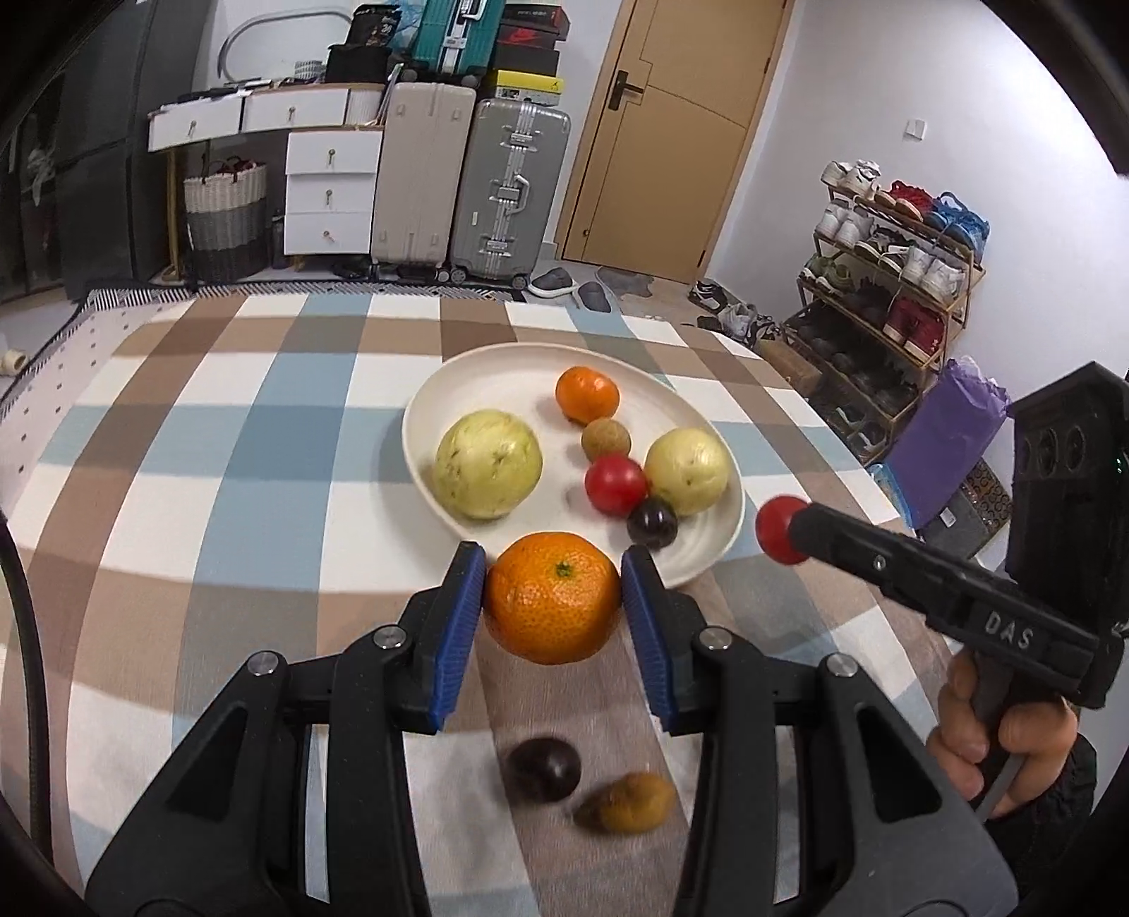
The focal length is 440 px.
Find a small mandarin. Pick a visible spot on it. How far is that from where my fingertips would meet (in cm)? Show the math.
Where the fingertips would meet: pixel (552, 556), depth ≈ 13.1 cm
Small mandarin: pixel (588, 396), depth ≈ 30.2 cm
Forward = object depth − fingertip depth = 30.2 − 13.1 = 17.1 cm
Right of the fingertips ≈ 2.5 cm
Down from the fingertips ≈ -6.7 cm
Total distance = √(forward² + right² + down²) = √(17.1² + 2.5² + (-6.7)²) = 18.5 cm
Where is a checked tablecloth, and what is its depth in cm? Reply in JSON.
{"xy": [212, 459], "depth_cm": 21.5}
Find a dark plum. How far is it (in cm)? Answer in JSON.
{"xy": [653, 523], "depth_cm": 23.2}
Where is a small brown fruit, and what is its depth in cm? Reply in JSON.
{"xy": [629, 812], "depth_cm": 11.4}
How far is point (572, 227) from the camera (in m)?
2.634
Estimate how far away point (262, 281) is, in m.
1.555
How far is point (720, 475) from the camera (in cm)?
24.1
